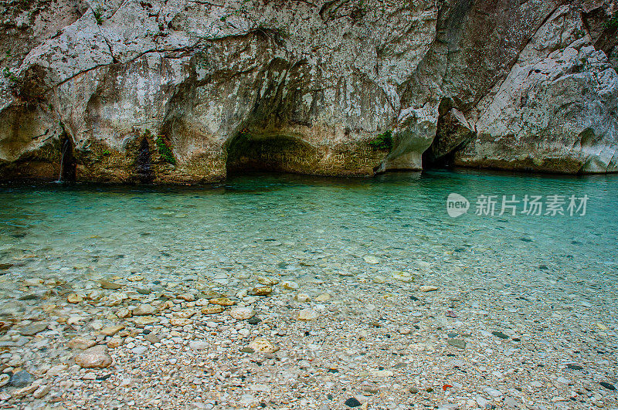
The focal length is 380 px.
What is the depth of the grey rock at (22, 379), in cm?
223.8
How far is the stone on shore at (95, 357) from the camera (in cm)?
245.7
